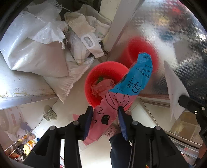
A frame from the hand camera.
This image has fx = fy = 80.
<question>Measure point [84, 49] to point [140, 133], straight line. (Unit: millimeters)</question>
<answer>360 mm</answer>
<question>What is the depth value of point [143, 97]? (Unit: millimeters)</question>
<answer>436 mm</answer>
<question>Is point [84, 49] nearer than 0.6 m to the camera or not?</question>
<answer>yes</answer>
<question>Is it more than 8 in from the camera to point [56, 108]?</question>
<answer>yes</answer>
